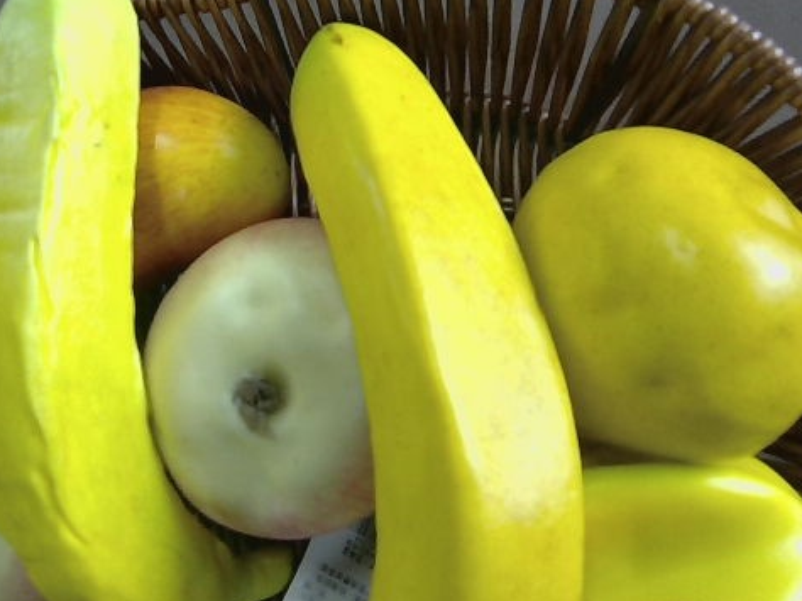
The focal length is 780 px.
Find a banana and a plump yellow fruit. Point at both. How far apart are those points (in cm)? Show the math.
Banana: pixel (474, 447), depth ≈ 13.8 cm
Plump yellow fruit: pixel (704, 308), depth ≈ 15.1 cm
Offset across the image ≈ 5.2 cm
Depth offset = 15.1 − 13.8 = 1.3 cm
Distance = √(offset across the image² + depth offset²) = √(5.2² + 1.3²) = 5.4 cm
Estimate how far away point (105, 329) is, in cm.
17.6
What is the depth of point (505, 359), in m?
0.15
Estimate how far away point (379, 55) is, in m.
0.19
